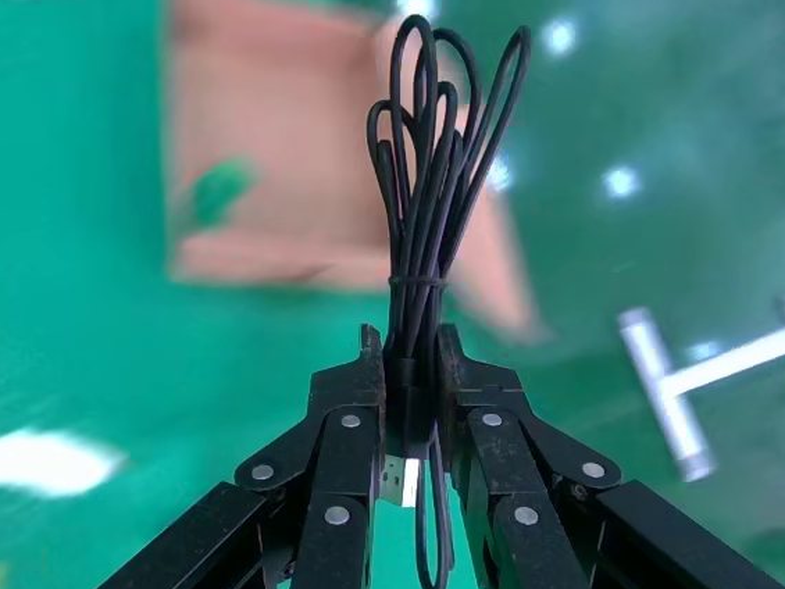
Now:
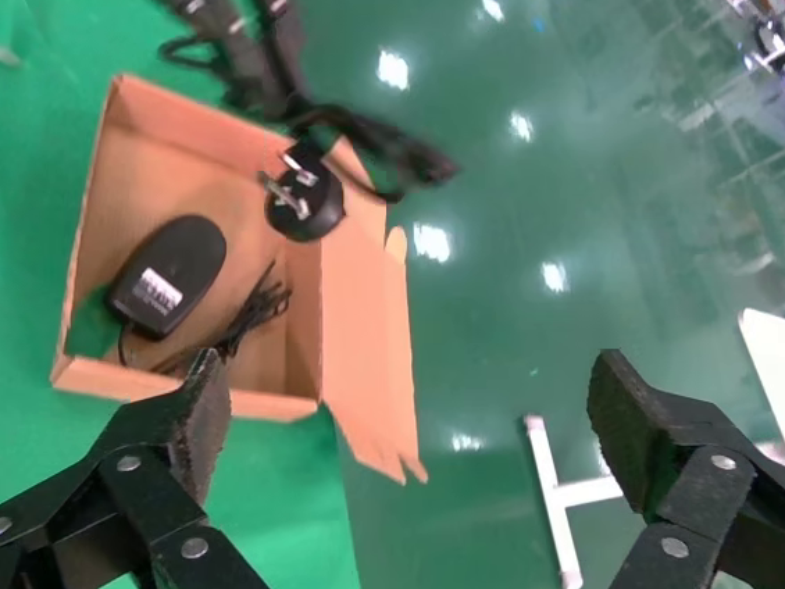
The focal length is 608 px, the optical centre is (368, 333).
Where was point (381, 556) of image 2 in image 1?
hidden
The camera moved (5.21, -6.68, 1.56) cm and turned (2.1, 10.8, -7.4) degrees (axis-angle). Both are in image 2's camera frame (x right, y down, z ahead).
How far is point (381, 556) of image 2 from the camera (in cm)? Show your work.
Match in image 1: hidden, so can't triangulate
Depth by eye ≈ 52.4 cm
